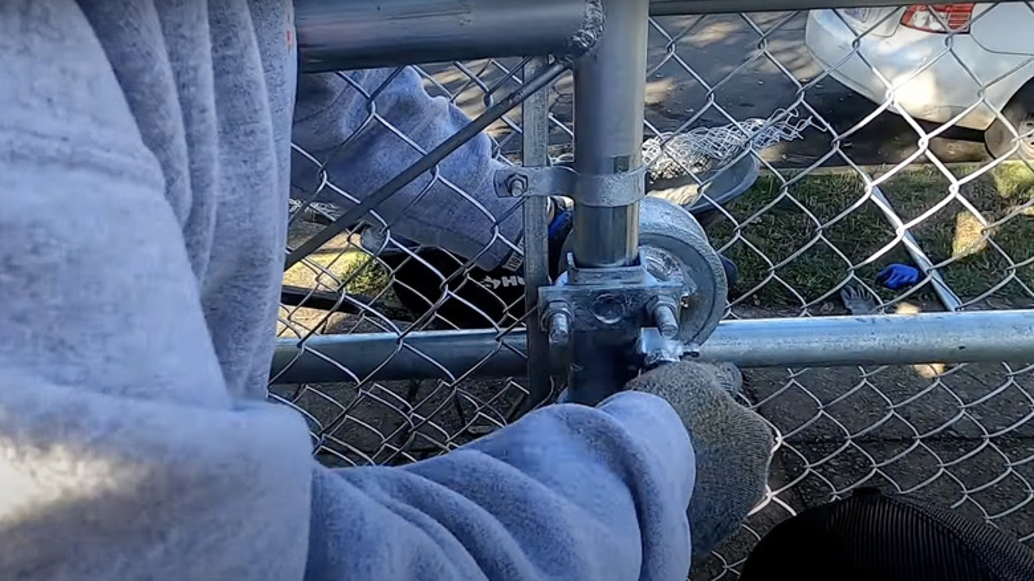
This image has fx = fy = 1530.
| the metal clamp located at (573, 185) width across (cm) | 2 |
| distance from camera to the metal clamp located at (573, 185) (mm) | 1012 |
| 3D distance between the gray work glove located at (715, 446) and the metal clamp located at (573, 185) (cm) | 20 |
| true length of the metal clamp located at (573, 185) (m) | 0.10 |
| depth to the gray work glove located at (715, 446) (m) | 1.02 |
